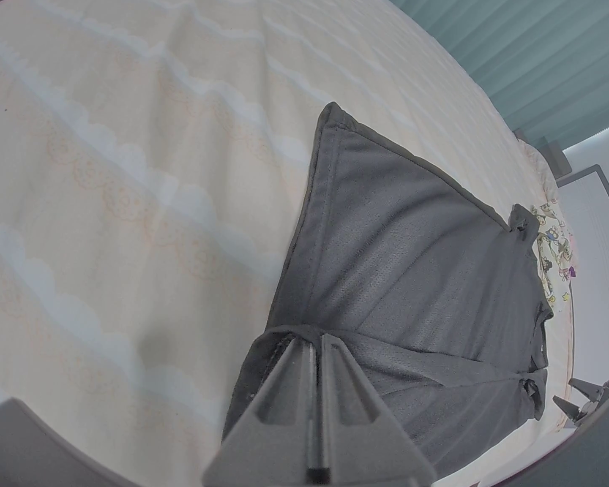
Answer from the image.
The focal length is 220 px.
Input: How far off is point (353, 294) from whoever took this picture? [centimeters] A rough figure will do.
Output: about 13 cm
Input: camera to point (122, 157) distance pls
[centimeters] A rough figure will do.
Output: about 9 cm
Input: How far away does point (500, 271) sit from the point where this was shot? [centimeters] A rough figure will do.
Output: about 23 cm
Input: distance camera point (259, 164)
[centimeters] A rough figure will do.
Output: about 13 cm
Input: Farther one, point (394, 182) or point (288, 211)?
Output: point (394, 182)
Input: Give me the depth of point (408, 144). [centimeters] A rough figure will do.
Output: about 21 cm
Input: need distance point (122, 157) to point (259, 164)
[centimeters] A rough figure will do.
Output: about 8 cm
